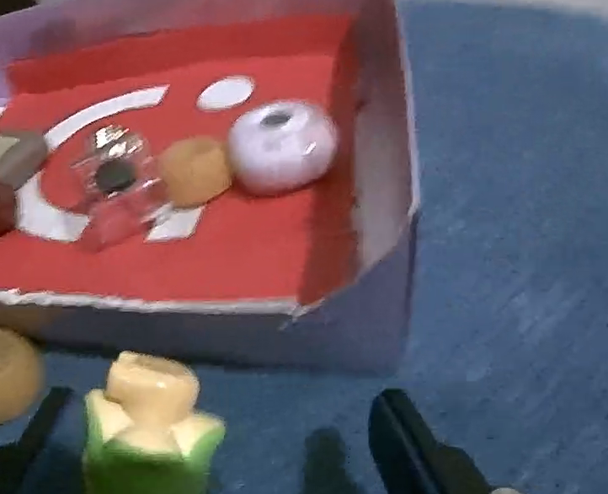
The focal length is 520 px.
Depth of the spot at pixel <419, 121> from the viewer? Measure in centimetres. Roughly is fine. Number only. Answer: 26
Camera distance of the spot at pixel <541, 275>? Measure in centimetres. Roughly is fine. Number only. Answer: 18
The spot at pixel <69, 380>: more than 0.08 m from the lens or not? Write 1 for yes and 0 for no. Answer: 1
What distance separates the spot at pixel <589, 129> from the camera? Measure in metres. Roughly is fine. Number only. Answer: 0.25
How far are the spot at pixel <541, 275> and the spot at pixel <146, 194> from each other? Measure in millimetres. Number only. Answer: 165
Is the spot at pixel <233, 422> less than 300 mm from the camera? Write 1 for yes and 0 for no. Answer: 1
